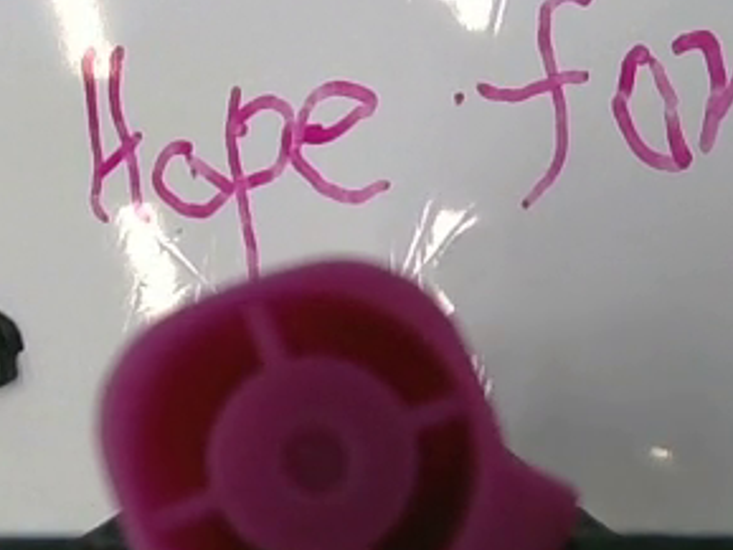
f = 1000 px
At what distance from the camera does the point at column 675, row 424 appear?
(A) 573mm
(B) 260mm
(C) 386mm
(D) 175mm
(D)

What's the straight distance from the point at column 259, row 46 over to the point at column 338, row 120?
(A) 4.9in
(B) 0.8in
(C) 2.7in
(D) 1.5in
(B)

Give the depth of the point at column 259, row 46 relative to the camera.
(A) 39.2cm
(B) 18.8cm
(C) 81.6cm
(B)

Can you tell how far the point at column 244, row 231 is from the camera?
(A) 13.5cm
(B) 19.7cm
(B)

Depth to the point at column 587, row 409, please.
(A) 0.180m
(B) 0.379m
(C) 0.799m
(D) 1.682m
(A)

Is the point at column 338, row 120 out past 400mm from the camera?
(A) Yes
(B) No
(B)

